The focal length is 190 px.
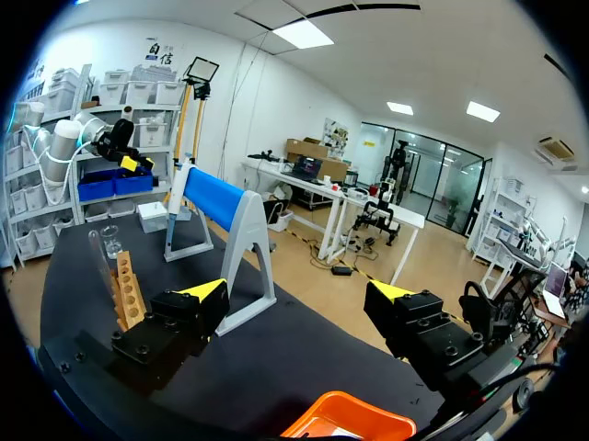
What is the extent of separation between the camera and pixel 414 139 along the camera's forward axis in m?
4.477

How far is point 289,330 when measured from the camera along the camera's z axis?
35.1 centimetres

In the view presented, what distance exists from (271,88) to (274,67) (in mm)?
407

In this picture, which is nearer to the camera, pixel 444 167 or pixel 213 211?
pixel 213 211

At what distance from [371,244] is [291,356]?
2542 millimetres

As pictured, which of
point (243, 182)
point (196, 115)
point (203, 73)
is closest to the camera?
point (203, 73)

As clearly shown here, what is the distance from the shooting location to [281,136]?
3258 millimetres

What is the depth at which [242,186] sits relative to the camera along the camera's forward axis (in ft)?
9.909

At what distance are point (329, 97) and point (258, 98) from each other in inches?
78.22

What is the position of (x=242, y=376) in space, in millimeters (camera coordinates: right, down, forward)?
(-93, 271, 230)

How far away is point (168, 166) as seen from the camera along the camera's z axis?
1.928m

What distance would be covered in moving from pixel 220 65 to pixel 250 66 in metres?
0.509

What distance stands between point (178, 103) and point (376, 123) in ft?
17.630

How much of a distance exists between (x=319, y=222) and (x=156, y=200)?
2.347 meters

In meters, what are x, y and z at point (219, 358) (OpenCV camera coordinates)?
(-0.139, 0.255, 0.251)

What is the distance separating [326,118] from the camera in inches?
158.37

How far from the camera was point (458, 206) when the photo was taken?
3.946 m

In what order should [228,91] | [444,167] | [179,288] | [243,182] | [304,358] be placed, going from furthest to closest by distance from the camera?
1. [444,167]
2. [243,182]
3. [228,91]
4. [179,288]
5. [304,358]

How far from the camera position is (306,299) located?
1.442 m

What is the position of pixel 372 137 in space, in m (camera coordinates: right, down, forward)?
(2.249, -2.350, 5.291)

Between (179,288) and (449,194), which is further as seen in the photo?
(449,194)

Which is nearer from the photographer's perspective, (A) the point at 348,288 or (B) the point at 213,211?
(B) the point at 213,211

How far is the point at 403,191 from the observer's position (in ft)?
8.859
